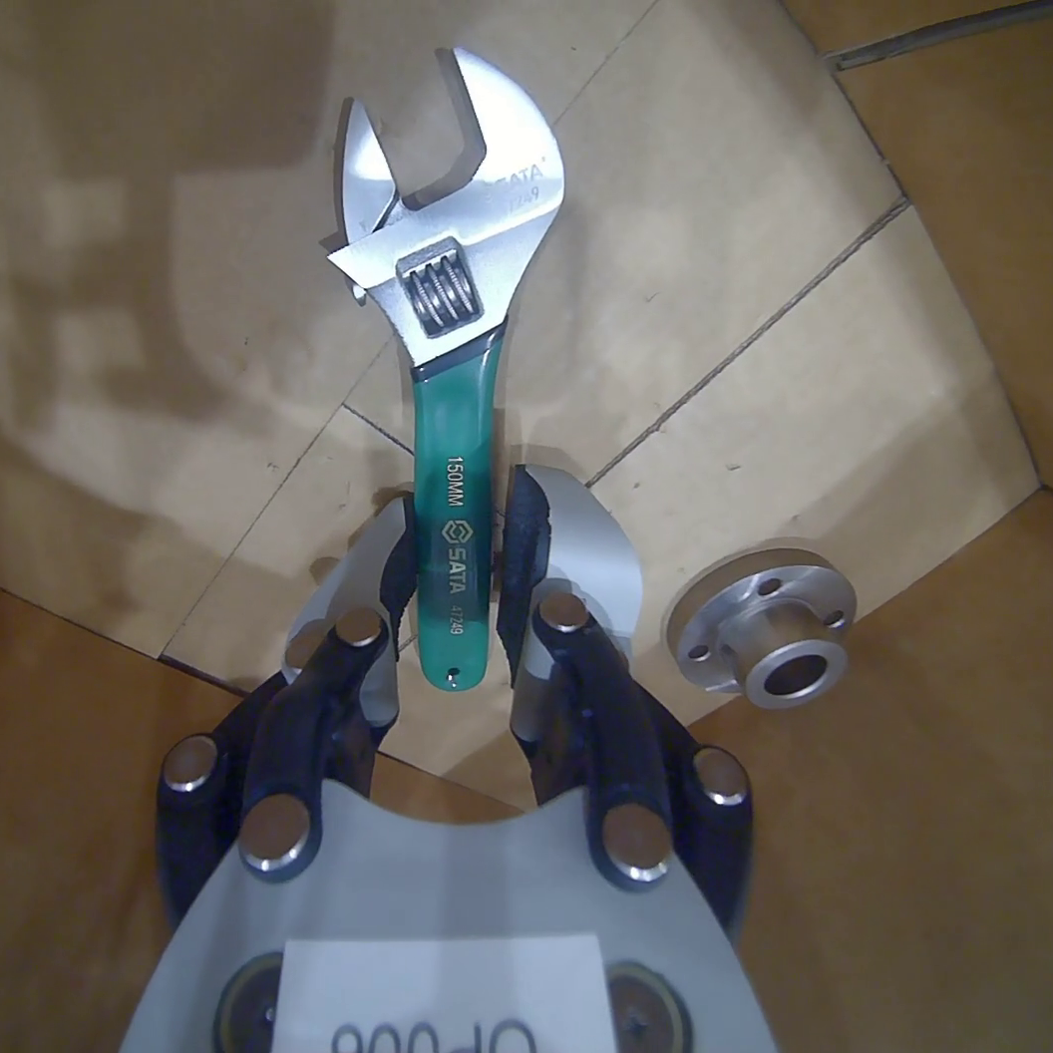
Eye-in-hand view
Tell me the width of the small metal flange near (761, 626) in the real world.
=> 46 millimetres
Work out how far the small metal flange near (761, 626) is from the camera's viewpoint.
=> 134 millimetres
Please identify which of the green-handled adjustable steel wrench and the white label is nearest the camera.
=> the white label
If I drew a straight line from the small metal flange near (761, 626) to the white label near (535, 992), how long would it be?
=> 120 millimetres
